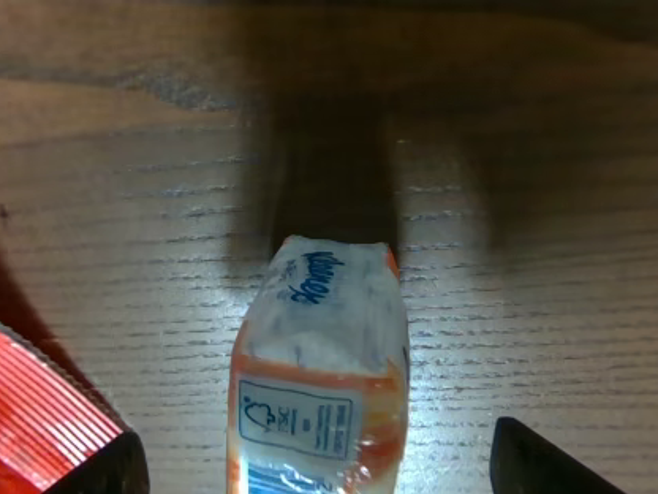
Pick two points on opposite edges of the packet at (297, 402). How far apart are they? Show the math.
Real span ≈ 2.7 cm
Opposite edges: (228, 401), (406, 406)
Span in pixels = √((406 − 228)² + (406 − 401)²) = 178 px
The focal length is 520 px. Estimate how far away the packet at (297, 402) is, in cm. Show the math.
Distance = focal length × real span ÷ span in pixels = 520 × 2.7 ÷ 178 = 7.9 cm
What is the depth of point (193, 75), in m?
0.105
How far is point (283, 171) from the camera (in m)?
0.111
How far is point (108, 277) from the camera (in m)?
0.127
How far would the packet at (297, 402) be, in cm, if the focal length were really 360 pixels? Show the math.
Distance = focal length × real span ÷ span in pixels = 360 × 2.7 ÷ 178 = 5.5 cm
